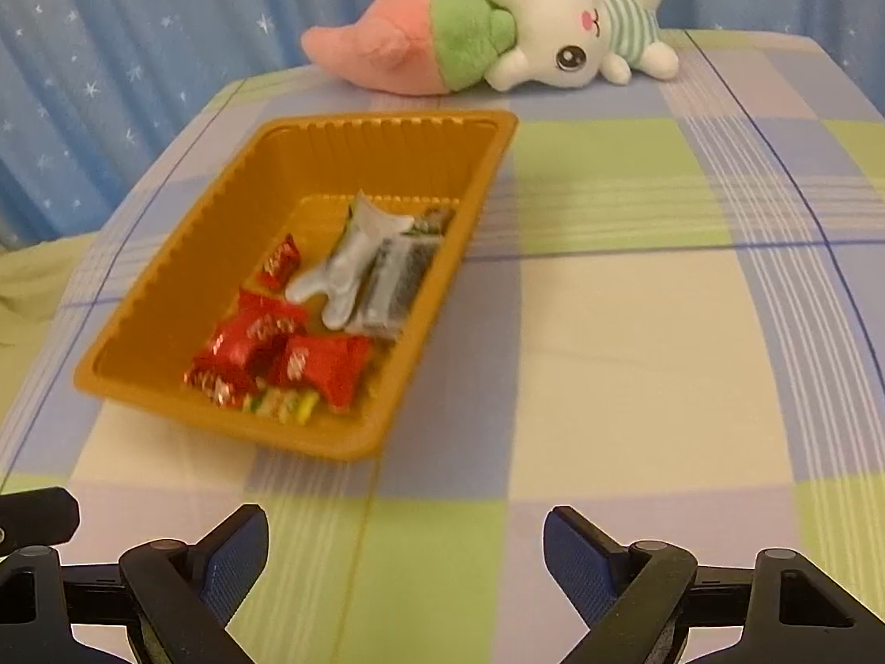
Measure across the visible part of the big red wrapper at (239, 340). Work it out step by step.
Actual size ~ 4.1 cm
Edge pixels: (218, 325), (273, 364)
Size in pixels = sqrt((273 - 218)**2 + (364 - 325)**2) = 67 px
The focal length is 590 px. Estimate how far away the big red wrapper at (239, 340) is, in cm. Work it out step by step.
Distance = focal length * actual size / size in pixels = 590 * 4.1 / 67 = 36.1 cm
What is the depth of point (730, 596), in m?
0.079
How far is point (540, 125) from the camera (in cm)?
47.2
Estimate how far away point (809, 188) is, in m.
0.352
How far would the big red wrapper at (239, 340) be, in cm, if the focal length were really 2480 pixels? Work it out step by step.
Distance = focal length * actual size / size in pixels = 2480 * 4.1 / 67 = 151.8 cm
